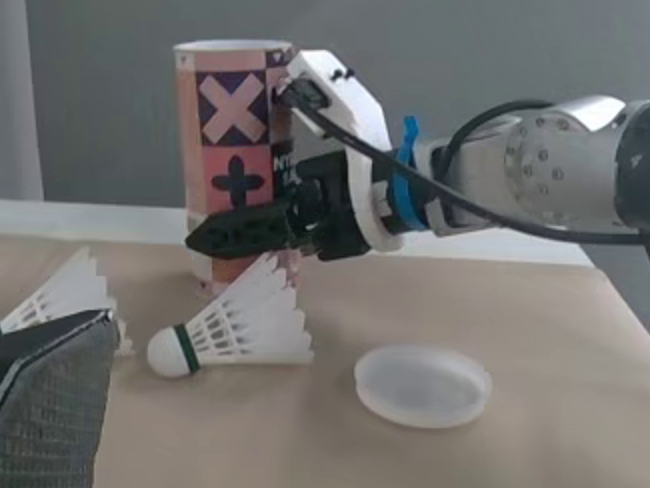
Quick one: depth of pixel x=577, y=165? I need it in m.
0.360 m
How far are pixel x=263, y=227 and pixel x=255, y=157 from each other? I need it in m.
0.043 m
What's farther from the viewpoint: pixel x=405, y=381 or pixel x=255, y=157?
Pixel x=255, y=157
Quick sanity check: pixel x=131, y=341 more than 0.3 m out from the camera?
Yes
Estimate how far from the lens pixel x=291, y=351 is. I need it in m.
0.414 m
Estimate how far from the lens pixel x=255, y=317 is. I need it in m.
0.412 m
